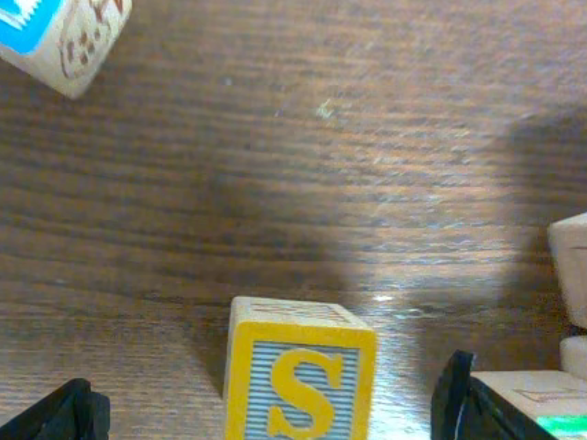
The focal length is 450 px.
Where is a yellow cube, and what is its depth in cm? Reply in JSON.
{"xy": [300, 362], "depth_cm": 9.0}
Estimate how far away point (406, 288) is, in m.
0.123
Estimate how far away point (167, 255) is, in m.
0.119
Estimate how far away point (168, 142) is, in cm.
11.9
